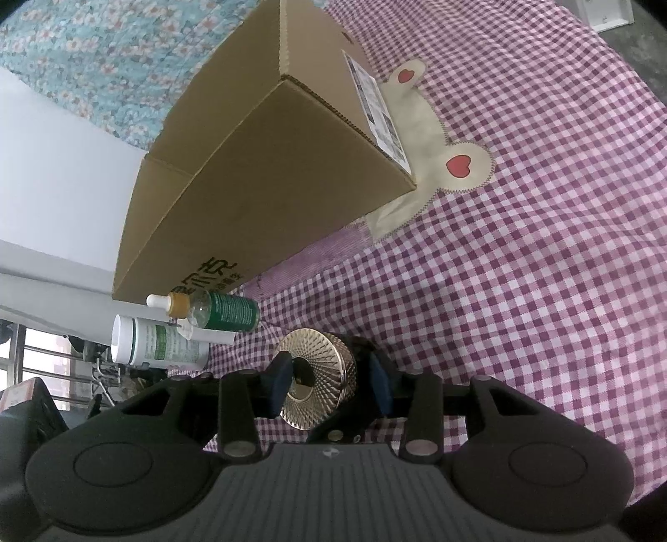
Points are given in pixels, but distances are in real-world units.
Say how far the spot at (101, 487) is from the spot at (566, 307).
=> 16.4 cm
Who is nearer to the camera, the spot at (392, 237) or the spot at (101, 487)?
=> the spot at (101, 487)
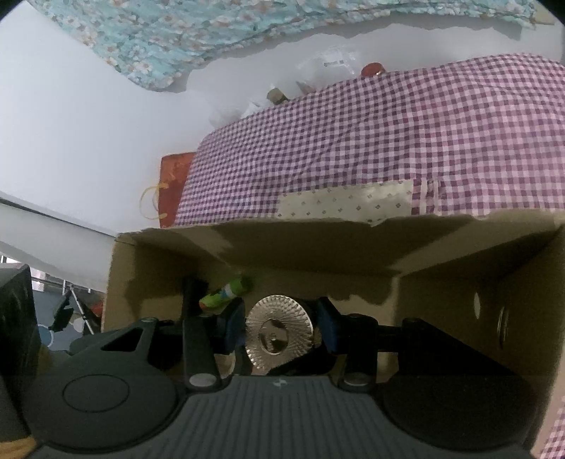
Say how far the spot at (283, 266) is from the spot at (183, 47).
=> 79.2 cm
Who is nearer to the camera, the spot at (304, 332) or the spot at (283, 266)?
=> the spot at (304, 332)
